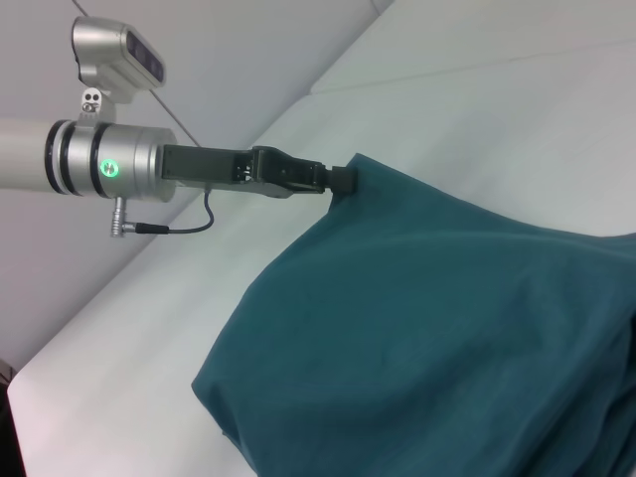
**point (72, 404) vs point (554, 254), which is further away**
point (72, 404)

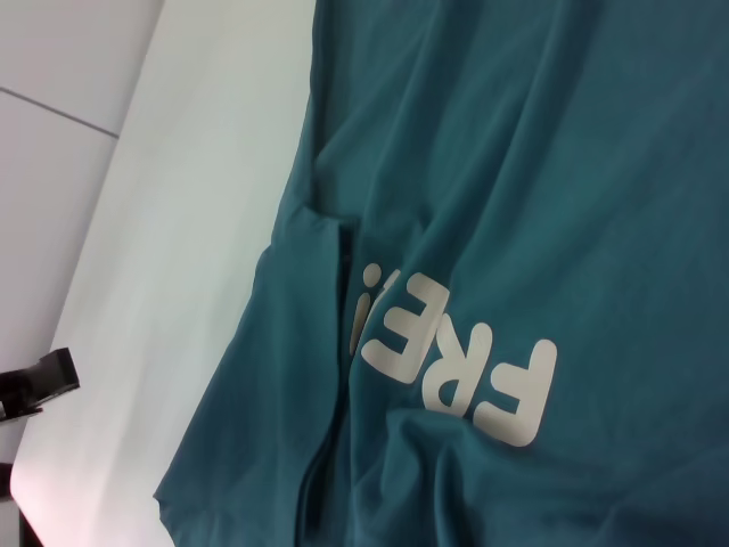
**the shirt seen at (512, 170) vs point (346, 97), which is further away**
point (346, 97)

